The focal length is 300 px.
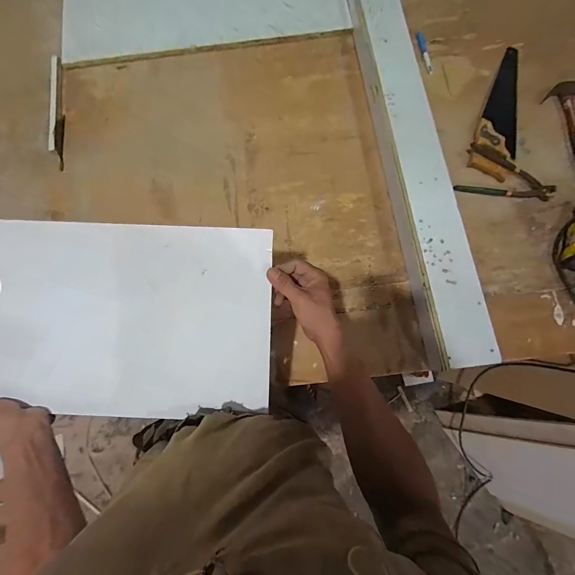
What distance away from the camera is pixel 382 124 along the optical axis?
28.17 inches

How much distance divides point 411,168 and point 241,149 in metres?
0.421

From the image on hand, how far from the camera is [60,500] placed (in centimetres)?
39.0

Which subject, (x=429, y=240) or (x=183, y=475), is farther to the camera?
(x=429, y=240)

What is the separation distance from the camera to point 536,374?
110.2 centimetres

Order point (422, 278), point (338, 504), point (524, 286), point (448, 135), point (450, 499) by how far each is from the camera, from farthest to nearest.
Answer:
point (450, 499)
point (448, 135)
point (524, 286)
point (422, 278)
point (338, 504)

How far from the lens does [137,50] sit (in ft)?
2.676

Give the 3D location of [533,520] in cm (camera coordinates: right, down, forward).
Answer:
(106.1, 100.5, 128.3)

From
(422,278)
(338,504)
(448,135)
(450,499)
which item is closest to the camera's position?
(338,504)

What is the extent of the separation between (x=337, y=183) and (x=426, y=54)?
46.0cm

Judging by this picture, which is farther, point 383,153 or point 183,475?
point 383,153

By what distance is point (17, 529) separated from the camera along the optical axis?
357 mm

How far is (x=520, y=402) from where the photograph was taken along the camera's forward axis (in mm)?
1161

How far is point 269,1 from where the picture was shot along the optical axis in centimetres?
83.6

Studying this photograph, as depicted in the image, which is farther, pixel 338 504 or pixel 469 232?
pixel 469 232

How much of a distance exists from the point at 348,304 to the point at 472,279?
0.270 meters

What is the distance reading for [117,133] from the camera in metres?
0.747

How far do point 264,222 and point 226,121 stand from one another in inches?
11.86

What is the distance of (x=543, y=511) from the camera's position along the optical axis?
1.216 m

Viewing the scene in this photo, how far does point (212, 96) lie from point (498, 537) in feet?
6.200

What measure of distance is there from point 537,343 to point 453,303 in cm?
19.7

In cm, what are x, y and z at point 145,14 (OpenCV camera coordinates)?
(-38.7, -74.4, 81.0)

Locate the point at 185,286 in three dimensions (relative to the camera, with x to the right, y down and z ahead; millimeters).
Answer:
(-153, -1, 447)
